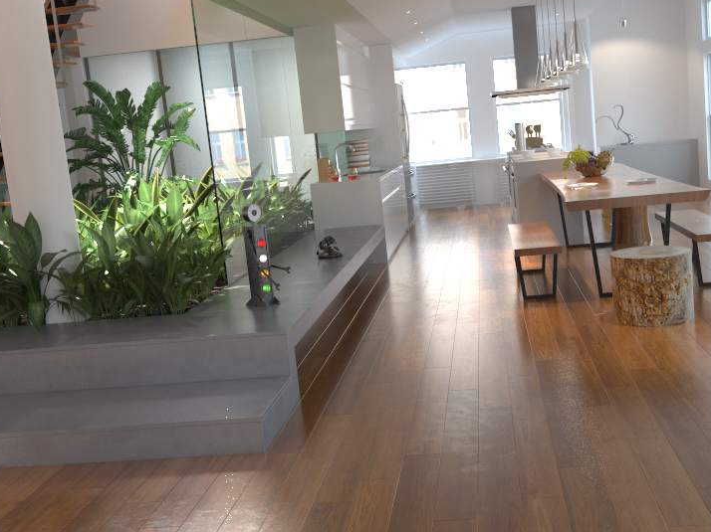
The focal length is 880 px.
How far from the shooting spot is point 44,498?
342 cm

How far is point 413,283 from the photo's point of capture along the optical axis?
7.15 metres

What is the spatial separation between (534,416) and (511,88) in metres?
10.1

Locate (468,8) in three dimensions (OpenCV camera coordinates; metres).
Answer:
(1.29, -2.93, 9.98)

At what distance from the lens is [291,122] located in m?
7.89

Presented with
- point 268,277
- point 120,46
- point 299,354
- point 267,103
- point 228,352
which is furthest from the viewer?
point 120,46

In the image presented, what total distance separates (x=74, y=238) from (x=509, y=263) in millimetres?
3935

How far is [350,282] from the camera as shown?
7.52 metres

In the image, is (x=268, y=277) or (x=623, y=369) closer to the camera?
(x=623, y=369)

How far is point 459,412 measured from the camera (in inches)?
153

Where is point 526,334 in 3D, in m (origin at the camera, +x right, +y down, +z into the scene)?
(1.00, 0.40, 5.12)

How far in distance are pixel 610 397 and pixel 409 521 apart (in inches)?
55.0

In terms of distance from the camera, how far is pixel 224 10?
19.9ft

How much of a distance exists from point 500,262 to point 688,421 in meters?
4.38

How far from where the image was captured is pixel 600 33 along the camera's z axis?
12146 mm

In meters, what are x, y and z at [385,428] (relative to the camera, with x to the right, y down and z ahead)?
(0.13, 0.69, 3.78)

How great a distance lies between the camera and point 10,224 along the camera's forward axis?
4.74m

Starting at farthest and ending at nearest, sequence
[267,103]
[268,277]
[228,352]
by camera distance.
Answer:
[267,103] > [268,277] > [228,352]

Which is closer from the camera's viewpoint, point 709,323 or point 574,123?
point 709,323

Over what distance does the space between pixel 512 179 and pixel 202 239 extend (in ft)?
15.7

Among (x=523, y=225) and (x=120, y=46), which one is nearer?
(x=523, y=225)

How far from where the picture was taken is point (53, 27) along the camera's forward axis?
24.0ft

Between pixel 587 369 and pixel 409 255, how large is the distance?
4567mm
